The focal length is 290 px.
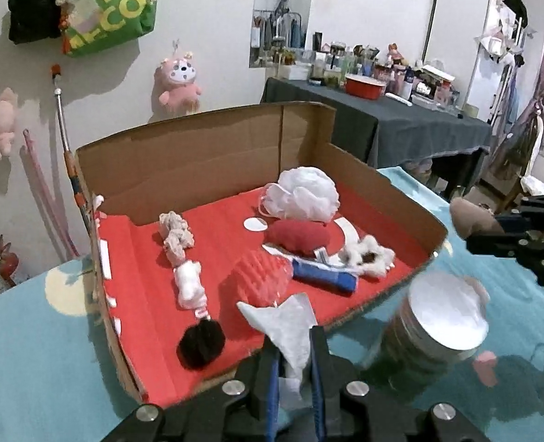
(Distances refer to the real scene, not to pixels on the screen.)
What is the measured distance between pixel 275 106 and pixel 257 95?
3.231ft

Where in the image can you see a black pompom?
[201, 342]

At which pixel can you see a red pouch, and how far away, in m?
[298, 235], 0.325 m

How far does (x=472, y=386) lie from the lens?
0.644 ft

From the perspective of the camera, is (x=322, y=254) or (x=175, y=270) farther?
(x=322, y=254)

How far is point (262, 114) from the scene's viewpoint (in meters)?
0.378

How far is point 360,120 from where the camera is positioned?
834 mm

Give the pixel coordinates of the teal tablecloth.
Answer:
(16, 381)

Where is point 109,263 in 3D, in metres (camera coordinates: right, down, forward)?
(-0.174, 0.039, 0.265)

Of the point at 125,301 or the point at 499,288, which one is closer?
the point at 125,301

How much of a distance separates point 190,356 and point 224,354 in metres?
0.033

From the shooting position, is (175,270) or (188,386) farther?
(175,270)

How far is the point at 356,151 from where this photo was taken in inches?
35.03

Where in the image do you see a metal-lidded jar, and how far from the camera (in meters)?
(433, 326), 0.124 meters

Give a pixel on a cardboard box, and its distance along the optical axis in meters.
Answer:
[201, 145], 0.356 meters

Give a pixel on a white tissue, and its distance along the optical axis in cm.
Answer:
(282,316), 11.9 cm

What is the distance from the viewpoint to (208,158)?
37.3 centimetres

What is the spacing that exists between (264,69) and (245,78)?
0.104m

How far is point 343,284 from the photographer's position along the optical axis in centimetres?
28.4

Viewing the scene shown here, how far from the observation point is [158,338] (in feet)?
0.752

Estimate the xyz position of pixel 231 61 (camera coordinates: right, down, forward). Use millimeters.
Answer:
(-186, -702, 1097)

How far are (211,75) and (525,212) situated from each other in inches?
47.43

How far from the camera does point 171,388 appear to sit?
188 millimetres
